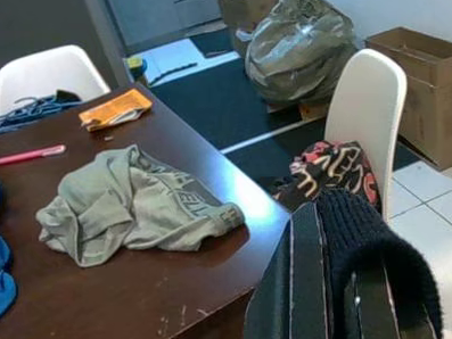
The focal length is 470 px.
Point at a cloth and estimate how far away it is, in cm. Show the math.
Pixel: (125, 198)
Opposite edges: (36, 217), (209, 191)
Apparent span = sqrt((209 - 36)^2 + (217 - 191)^2) = 175 px
Real span: about 20.5 cm
Depth = focal length * real span / apparent span = 470 * 20.5 / 175 = 55.1 cm
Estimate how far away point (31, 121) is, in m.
1.159
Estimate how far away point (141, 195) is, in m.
0.548
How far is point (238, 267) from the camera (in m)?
0.445
